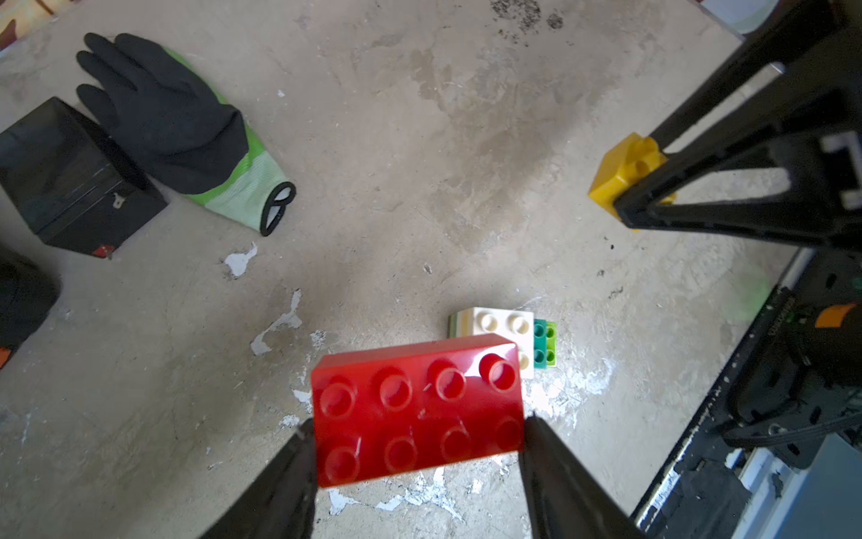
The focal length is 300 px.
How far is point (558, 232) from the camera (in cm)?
28.9
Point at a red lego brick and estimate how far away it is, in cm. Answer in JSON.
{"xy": [414, 407], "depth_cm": 8.9}
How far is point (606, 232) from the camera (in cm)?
29.2
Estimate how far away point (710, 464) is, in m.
0.253
